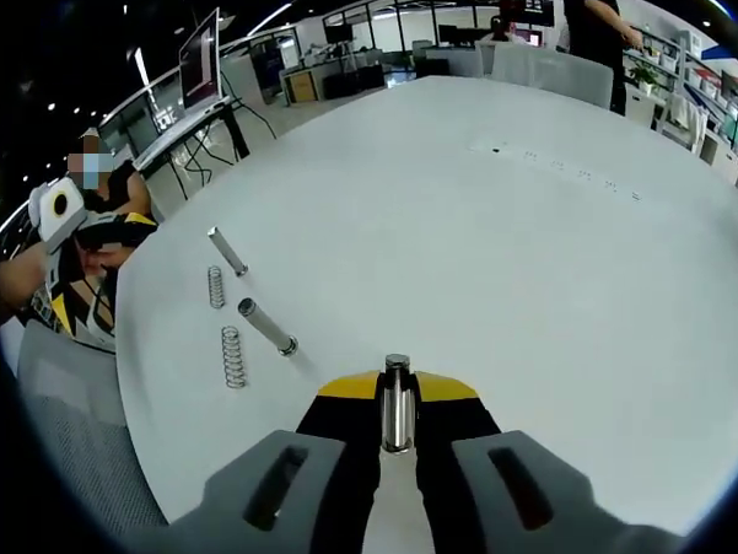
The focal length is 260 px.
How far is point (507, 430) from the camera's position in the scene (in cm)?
11.8

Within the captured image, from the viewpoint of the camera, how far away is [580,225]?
211mm

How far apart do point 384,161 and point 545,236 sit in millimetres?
263

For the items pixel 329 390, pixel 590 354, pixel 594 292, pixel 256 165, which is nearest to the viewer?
pixel 329 390

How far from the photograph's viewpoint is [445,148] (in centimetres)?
38.3

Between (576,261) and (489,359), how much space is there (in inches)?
5.29

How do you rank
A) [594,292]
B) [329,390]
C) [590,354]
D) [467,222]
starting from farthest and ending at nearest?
1. [467,222]
2. [594,292]
3. [590,354]
4. [329,390]

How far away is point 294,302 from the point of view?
0.221m

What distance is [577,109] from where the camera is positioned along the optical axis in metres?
0.525

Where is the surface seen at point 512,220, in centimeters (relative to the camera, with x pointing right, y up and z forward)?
(14.8, 5.8, 23.6)

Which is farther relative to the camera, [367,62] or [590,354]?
[367,62]

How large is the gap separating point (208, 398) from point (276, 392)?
2.79 inches

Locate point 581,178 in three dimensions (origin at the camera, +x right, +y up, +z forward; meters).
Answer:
(0.314, 0.146, 0.271)

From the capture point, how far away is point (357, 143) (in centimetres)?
46.0

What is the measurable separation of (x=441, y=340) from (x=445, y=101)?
27.38 inches

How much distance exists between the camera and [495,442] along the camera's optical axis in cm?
5.8

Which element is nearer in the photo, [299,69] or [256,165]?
[256,165]

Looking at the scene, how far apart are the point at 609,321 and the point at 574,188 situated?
215 millimetres

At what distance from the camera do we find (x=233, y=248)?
0.980 feet

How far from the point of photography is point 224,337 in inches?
8.24

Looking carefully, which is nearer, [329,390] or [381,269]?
[329,390]

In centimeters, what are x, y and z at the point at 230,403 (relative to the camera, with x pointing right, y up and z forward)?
(-10.9, -9.8, 16.4)

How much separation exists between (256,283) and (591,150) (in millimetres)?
627
